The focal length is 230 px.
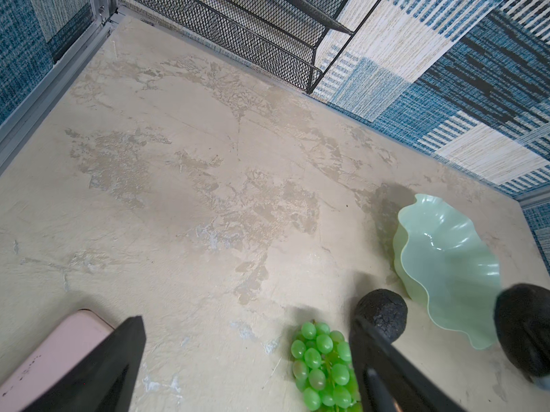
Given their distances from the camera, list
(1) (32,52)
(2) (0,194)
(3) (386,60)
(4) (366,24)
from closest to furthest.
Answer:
(2) (0,194) < (1) (32,52) < (4) (366,24) < (3) (386,60)

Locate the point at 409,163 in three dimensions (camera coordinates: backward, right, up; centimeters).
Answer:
(-60.2, 32.0, 9.6)

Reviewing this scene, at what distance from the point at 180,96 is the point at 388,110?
0.48 meters

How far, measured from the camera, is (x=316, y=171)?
450 mm

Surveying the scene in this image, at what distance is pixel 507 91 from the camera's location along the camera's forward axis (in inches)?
21.21

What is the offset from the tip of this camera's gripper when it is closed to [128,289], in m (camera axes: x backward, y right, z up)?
(-0.153, -0.154, -0.041)

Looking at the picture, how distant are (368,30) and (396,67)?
101mm

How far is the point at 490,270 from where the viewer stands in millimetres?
460

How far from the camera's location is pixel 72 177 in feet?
0.85

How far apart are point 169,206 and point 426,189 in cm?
57.3

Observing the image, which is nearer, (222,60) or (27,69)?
(27,69)

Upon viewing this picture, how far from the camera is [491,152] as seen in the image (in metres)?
0.68

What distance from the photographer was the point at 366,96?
1.843ft

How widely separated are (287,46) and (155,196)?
347 mm

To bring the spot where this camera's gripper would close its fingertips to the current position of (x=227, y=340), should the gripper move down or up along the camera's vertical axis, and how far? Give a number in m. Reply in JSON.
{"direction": "down", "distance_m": 0.103}

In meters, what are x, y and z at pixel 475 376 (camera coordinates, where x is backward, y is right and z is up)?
(-0.435, 0.324, -0.260)

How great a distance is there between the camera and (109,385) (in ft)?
0.24

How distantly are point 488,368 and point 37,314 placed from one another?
2.174ft

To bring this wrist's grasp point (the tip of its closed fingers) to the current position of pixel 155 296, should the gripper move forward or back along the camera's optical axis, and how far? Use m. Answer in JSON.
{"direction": "forward", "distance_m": 0.163}

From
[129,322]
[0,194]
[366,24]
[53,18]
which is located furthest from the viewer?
[366,24]

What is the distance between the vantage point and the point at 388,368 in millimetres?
78

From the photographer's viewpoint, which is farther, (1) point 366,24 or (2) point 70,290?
(1) point 366,24

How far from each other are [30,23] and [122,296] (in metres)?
0.38

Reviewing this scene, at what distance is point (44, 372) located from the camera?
0.570ft

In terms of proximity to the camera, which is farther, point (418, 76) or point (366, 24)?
point (418, 76)

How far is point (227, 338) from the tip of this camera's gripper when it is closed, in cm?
21.4

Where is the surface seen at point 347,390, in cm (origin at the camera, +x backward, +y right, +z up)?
(-26.3, 7.4, -18.3)
